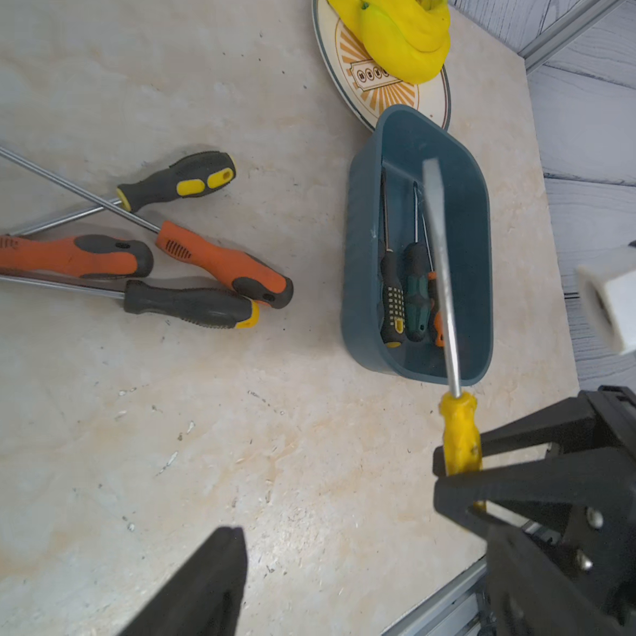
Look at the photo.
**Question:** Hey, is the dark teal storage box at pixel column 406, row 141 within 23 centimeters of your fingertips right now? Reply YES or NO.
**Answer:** NO

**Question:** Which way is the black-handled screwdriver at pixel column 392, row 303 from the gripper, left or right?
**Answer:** Right

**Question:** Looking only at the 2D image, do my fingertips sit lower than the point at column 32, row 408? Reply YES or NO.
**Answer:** YES

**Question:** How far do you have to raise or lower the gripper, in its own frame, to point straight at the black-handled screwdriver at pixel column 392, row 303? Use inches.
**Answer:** Down 2 inches

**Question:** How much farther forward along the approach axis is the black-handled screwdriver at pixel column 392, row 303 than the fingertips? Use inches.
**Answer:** 10 inches

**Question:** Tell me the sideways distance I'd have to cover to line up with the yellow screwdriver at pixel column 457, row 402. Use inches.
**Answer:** Right 2 inches

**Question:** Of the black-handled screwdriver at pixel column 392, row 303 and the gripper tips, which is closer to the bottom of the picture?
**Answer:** The gripper tips

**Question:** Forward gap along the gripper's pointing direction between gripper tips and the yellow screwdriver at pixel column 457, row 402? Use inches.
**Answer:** 3 inches

